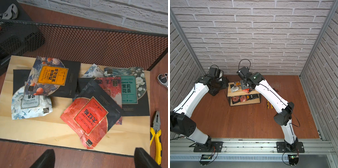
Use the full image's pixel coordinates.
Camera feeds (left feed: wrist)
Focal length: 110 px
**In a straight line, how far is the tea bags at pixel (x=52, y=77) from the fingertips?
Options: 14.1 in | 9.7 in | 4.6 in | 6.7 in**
6.7 in

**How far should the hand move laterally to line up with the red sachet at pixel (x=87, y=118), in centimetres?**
left 1.7 cm

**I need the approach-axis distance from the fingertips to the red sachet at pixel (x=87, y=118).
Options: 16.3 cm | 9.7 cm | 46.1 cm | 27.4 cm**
9.7 cm

